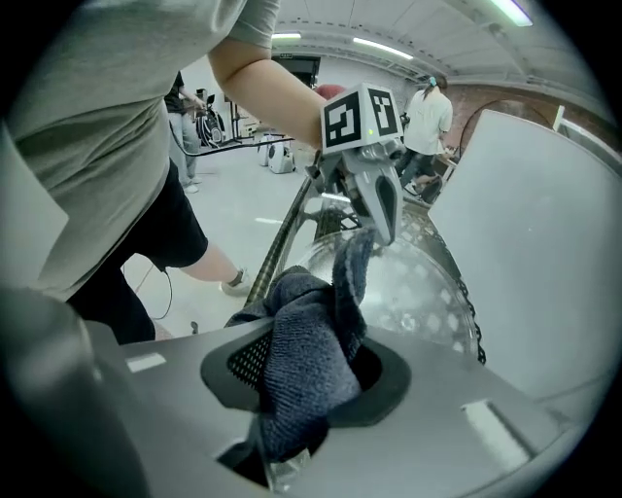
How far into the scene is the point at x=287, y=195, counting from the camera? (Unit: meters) 1.48 metres
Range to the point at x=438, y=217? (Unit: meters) 0.24 metres
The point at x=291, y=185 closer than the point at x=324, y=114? no
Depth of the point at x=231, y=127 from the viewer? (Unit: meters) 2.60 metres
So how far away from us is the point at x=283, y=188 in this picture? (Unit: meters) 1.56 metres
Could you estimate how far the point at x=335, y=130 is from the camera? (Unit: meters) 0.13 metres
